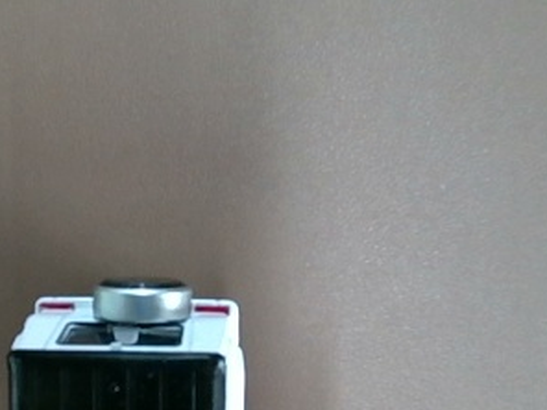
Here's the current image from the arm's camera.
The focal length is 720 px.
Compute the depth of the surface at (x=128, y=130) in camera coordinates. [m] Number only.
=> 0.179
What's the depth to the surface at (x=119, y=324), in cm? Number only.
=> 14.4
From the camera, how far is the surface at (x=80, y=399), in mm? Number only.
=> 132
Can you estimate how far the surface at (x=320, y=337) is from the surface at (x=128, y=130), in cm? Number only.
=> 7.1
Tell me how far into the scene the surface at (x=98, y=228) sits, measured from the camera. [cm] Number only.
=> 17.8
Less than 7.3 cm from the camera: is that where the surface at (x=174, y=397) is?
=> nope
